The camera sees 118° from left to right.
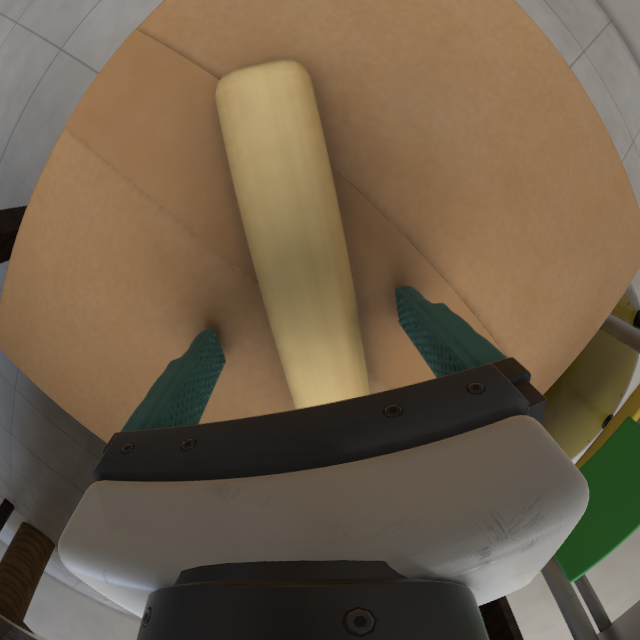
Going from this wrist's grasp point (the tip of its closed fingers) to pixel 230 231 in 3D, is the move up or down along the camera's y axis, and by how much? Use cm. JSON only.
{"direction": "up", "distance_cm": 5.5}

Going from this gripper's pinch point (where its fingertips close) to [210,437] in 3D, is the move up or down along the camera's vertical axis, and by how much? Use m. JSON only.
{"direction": "down", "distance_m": 0.025}

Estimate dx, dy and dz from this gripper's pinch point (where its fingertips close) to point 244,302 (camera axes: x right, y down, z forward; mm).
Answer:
(-39, -15, 3)

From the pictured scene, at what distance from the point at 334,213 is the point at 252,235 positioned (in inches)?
1.63

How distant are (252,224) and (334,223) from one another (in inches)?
1.56

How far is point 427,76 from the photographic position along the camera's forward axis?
0.14m

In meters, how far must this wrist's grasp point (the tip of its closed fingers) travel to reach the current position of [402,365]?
0.07

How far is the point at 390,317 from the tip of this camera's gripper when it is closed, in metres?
0.05

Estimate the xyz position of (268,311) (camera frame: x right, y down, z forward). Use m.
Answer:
(-0.027, -0.004, 0.163)

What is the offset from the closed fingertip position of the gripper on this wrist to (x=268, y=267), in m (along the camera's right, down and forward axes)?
(-0.017, -0.029, -0.036)

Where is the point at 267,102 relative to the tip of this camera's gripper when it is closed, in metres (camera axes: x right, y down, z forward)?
(-0.016, -0.105, -0.067)

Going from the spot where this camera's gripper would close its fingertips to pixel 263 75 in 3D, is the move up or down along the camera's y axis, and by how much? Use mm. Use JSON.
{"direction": "up", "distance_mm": 119}

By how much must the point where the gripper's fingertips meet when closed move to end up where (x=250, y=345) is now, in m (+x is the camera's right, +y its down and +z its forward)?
(-0.037, 0.013, 0.014)

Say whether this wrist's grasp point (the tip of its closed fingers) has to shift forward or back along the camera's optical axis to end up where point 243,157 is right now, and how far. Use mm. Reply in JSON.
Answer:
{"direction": "back", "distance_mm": 57}

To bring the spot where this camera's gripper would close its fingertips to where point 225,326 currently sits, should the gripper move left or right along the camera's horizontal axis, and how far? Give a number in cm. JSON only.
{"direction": "left", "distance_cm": 5.3}

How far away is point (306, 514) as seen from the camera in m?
0.04

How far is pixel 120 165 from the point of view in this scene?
14.7 centimetres

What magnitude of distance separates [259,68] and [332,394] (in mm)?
180

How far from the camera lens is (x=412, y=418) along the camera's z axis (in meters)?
0.06

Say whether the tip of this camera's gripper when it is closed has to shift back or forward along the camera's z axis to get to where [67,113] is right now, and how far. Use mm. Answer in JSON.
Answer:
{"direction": "forward", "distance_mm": 211}
